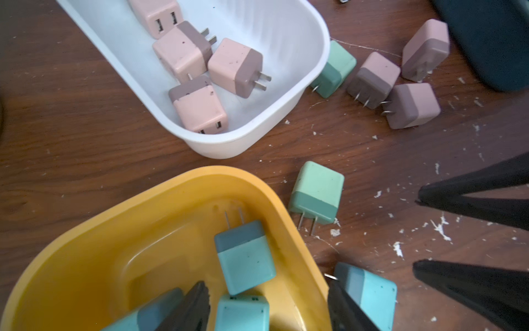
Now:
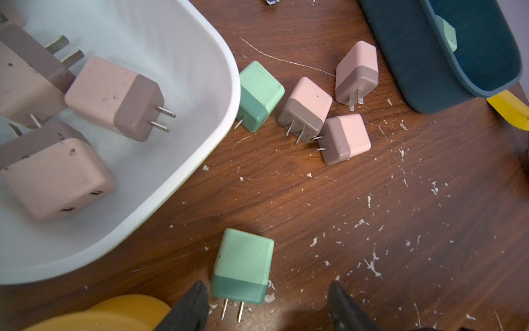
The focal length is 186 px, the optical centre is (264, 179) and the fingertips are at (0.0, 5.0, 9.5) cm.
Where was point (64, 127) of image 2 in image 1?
[208, 78]
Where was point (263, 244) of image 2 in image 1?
[335, 176]
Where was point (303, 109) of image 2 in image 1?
[373, 76]
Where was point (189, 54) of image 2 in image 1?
[287, 32]
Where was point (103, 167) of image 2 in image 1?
[223, 109]
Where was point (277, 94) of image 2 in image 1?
[350, 64]
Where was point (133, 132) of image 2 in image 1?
[244, 87]
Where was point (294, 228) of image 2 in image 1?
[359, 179]
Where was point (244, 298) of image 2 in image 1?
[318, 213]
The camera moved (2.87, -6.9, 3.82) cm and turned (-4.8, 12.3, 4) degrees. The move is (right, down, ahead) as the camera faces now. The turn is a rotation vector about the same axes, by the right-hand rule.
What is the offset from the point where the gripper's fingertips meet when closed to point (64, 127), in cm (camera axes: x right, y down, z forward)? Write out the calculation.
Match in image 1: (208, 78)
Lens distortion: small
Without the rotation = (208, 78) rotated by (4.8, -12.3, -4) degrees = (147, 51)
Parallax in x = 147 - 64 = 83 px
Pixels from centre = 147 - 264 = -117 px
Depth = (focal length * move right - pixels from centre * move ahead) / parallax = (186 * 2.87 - (-117) * 3.82) / 83 = (533.82 - (-446.94)) / 83 = 980.76 / 83 = 11.8 cm
Right of the camera = (x - centre x) * depth / focal length = (64 - 264) * 11.8 / 186 = -12.7 cm
Down from the camera = (y - centre y) * depth / focal length = (127 - 179) * 11.8 / 186 = -3.3 cm
From the fingertips = (right, down, depth) - fingertips = (-12.7, -3.3, 11.8) - (0.0, 5.0, 9.5) = (-12.7, -8.3, 2.3) cm
Between the fingers? no
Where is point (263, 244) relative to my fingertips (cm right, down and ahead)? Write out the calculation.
Match in image 1: (335, 176)
Lens distortion: small
Without the rotation = (335, 176) rotated by (4.8, -12.3, -4) degrees = (291, 158)
Parallax in y = 158 - 244 = -86 px
Pixels from centre = 158 - 179 = -21 px
Depth = (focal length * move down - pixels from centre * move ahead) / parallax = (186 * (-6.9) - (-21) * 3.82) / (-86) = (-1283.4 - (-80.22)) / (-86) = -1203.18 / (-86) = 14.0 cm
Right of the camera ~ -0.1 cm
Down from the camera ~ 4.6 cm
From the fingertips = (right, down, depth) - fingertips = (-0.1, 4.6, 14.0) - (0.0, 5.0, 9.5) = (-0.1, -0.4, 4.5) cm
Between the fingers? no
